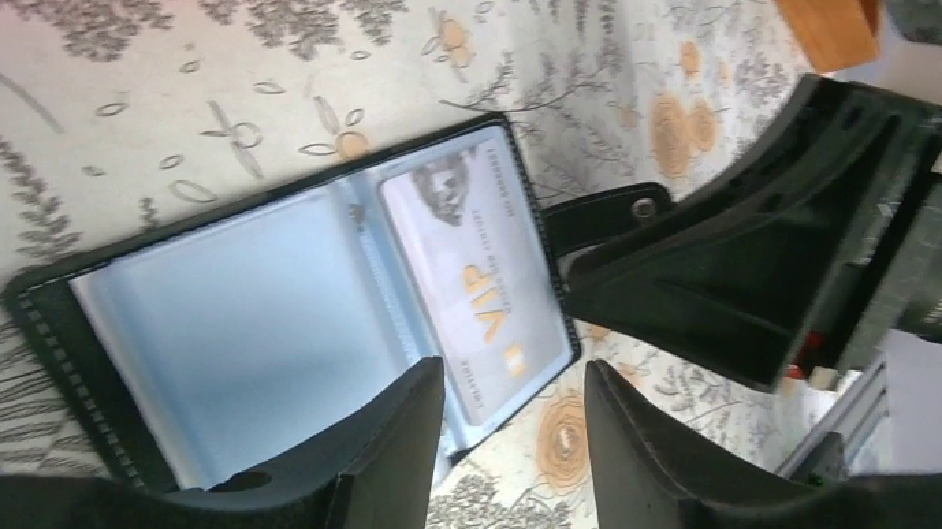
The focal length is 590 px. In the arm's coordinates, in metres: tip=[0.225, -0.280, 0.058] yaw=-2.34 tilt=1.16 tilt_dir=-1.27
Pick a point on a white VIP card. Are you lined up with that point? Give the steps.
White VIP card: at (458, 204)
Spot straight below the gripper: (394, 362)
Error right in the picture ≈ 0.016 m
Error up in the picture ≈ 0.051 m
Picture right, in the arm's axes = (cos(yaw), sin(yaw)) = (cos(-2.34), sin(-2.34)) = (-0.696, -0.718)
Picture up, in the arm's axes = (-sin(yaw), cos(yaw)) = (0.718, -0.696)
Move = error right × picture right + error up × picture up = 0.016 × (-0.696, -0.718) + 0.051 × (0.718, -0.696) = (0.025, -0.047) m
New position = tip + move = (0.225, -0.280) + (0.025, -0.047) = (0.250, -0.327) m
Distance to move = √(0.025² + (-0.047)²) = 0.053 m
Lined up (within 0.02 m)? 0.053 ≥ 0.02, so no
